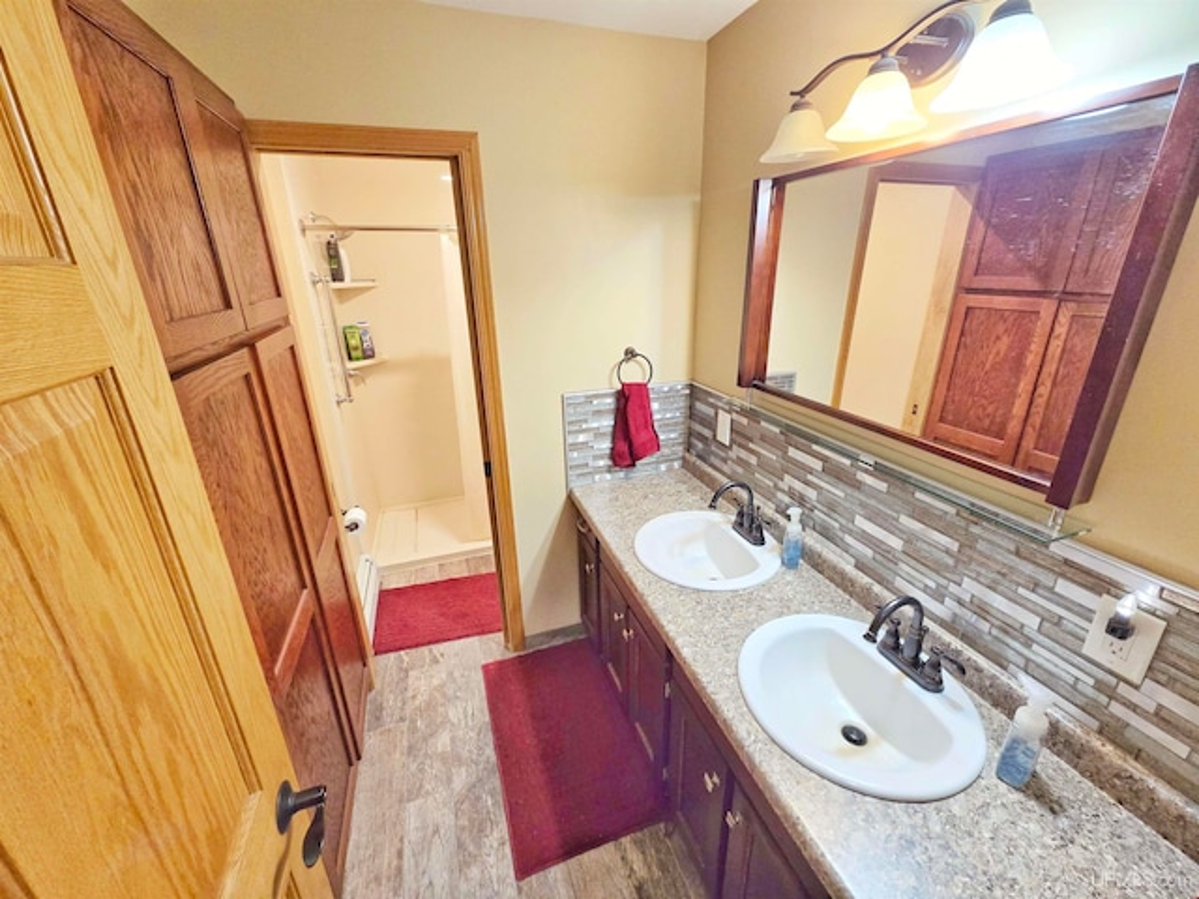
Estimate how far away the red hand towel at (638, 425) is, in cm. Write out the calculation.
Edges: (634, 382), (634, 467)
True size ≈ 34.9 cm
Size in pixels = 467 - 382 = 85 px
Focal length ≈ 490 px
Depth = focal length · true size / size in pixels = 490 · 34.9 / 85 = 201.2 cm
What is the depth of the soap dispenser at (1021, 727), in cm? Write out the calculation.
Edges: (1037, 682), (1010, 786)
True size ≈ 18.0 cm
Size in pixels = √((1037 - 1010)² + (786 - 682)²) = 107 px
Depth = focal length · true size / size in pixels = 490 · 18.0 / 107 = 82.4 cm
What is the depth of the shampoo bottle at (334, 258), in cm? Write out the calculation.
Edges: (330, 233), (339, 282)
True size ≈ 29.1 cm
Size in pixels = √((339 - 330)² + (282 - 233)²) = 50 px
Depth = focal length · true size / size in pixels = 490 · 29.1 / 50 = 285.2 cm
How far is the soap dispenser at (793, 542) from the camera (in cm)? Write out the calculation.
Edges: (796, 506), (790, 570)
True size ≈ 18.8 cm
Size in pixels = √((796 - 790)² + (570 - 506)²) = 64 px
Depth = focal length · true size / size in pixels = 490 · 18.8 / 64 = 143.9 cm
